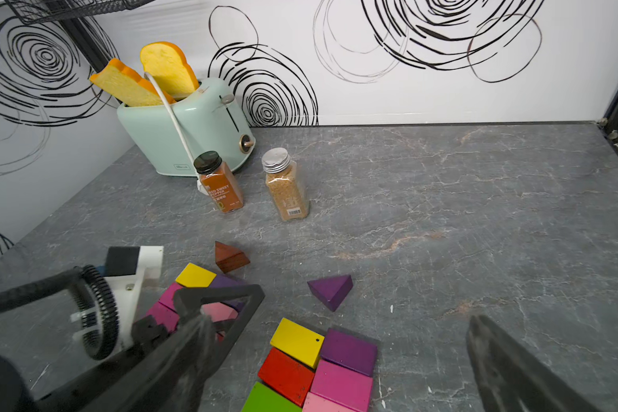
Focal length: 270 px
Q: I need the length of the purple brick at column 349, row 352. (in metres)
A: 0.061
Q: Tell me how far into the scene the purple brick at column 349, row 352 sits, measured from the camera. (in metres)
A: 0.294
Q: Range to the yellow brick at column 294, row 339, in metres?
A: 0.313
Q: I need the length of the yellow brick at column 294, row 339. (in metres)
A: 0.058
